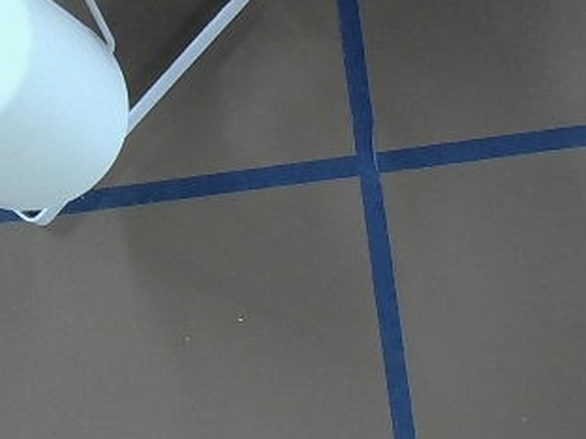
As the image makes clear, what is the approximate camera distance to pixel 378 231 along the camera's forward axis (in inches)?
15.75

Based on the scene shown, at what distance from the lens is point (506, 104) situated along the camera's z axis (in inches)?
15.92

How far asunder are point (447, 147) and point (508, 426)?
5.14 inches

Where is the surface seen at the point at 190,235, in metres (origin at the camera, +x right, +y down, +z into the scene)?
(-0.047, 0.008, 0.405)

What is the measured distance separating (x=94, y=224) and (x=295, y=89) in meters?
0.111

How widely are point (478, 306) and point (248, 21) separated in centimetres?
16.8

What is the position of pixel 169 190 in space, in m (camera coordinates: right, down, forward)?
(-0.056, -0.013, 0.408)

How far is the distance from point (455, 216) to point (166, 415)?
16.0 cm

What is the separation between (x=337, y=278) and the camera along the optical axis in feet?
1.306

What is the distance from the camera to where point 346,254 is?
399 millimetres

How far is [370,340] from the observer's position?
0.393 m

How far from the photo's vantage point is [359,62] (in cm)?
41.1

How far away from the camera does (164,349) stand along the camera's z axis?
39.8cm

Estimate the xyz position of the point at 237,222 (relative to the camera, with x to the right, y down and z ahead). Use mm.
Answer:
(-25, 2, 404)

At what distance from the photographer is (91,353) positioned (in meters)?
0.400

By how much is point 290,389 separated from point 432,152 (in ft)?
0.415

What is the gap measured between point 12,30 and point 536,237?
9.60 inches

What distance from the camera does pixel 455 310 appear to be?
39.3cm
